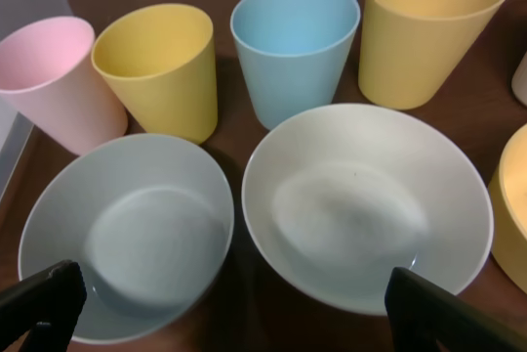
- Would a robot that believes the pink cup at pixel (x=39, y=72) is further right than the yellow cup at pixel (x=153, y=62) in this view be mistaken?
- Yes.
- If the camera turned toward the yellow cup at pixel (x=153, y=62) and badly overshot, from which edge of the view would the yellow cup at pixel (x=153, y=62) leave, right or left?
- Right.
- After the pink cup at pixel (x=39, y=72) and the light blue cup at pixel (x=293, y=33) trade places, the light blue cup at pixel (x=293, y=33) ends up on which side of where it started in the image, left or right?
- Left.
